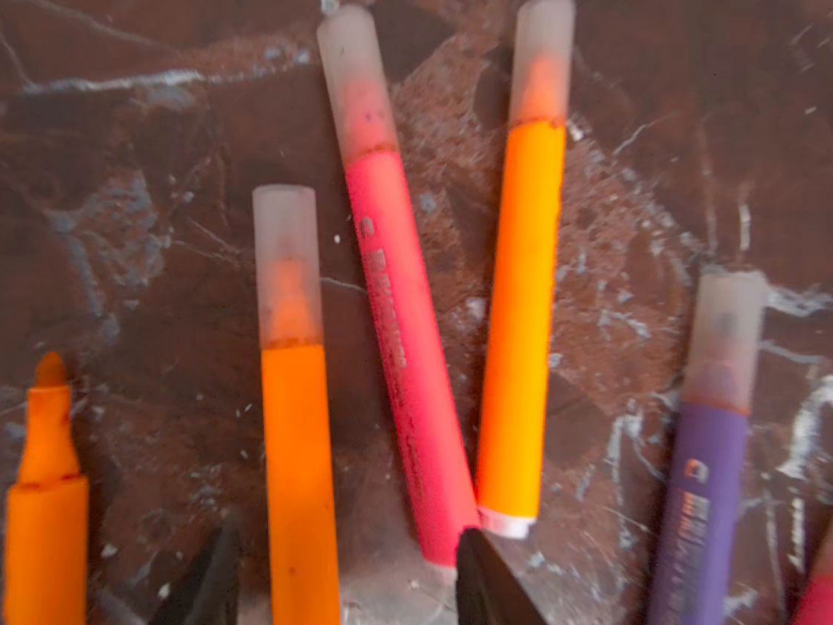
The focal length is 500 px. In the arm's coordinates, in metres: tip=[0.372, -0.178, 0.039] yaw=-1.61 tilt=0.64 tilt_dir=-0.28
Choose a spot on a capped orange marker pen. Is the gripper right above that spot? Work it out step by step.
Capped orange marker pen: pixel (300, 447)
Where the gripper would land: (329, 530)
Gap right in the picture ≈ -0.006 m
Gap up in the picture ≈ 0.017 m
Picture right, in the arm's axes = (cos(yaw), sin(yaw)) = (cos(-1.61), sin(-1.61)) = (-0.039, -0.999)
Picture up, in the arm's axes = (-sin(yaw), cos(yaw)) = (0.999, -0.039)
Move = gap right · picture right + gap up · picture up = -0.006 · (-0.039, -0.999) + 0.017 · (0.999, -0.039) = (0.017, 0.005) m
New position = tip + move = (0.372, -0.178) + (0.017, 0.005) = (0.389, -0.173) m
Distance to move = √(0.017² + 0.005²) = 0.018 m
Lined up (within 0.02 m)? 0.018 < 0.02, so yes
